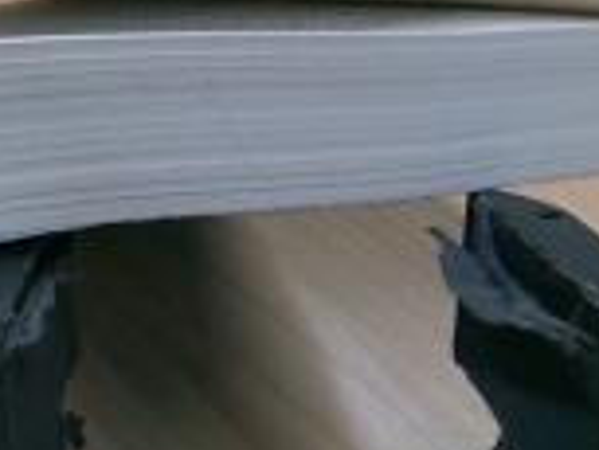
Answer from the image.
Prompt: What is the distance between the camera and the spot at (x=103, y=252)?
A. 13.2 cm
B. 23.3 cm
Response: B. 23.3 cm

Prompt: What depth would a depth sensor at the camera report for the spot at (x=146, y=428)?
A. 5.6 cm
B. 36.4 cm
C. 19.5 cm
D. 10.5 cm
Response: C. 19.5 cm

Prompt: Which one is closer to the lens, the spot at (x=463, y=13) or the spot at (x=503, y=358), in this image?
A. the spot at (x=463, y=13)
B. the spot at (x=503, y=358)
Response: B. the spot at (x=503, y=358)

Prompt: Looking at this photo, what's the depth of the spot at (x=452, y=111)?
A. 12.1 cm
B. 17.8 cm
C. 8.3 cm
Response: A. 12.1 cm

Prompt: Camera-to-spot at (x=311, y=436) range?
A. 32.1 cm
B. 19.7 cm
Response: B. 19.7 cm

Prompt: Please tell me the depth of the spot at (x=295, y=381) as seen from the camera.
A. 20.8 cm
B. 10.6 cm
Response: A. 20.8 cm

Prompt: What distance is there between the spot at (x=311, y=436) and the spot at (x=103, y=252)?
A. 21.0 cm
B. 7.8 cm
C. 12.8 cm
D. 34.5 cm
Response: B. 7.8 cm

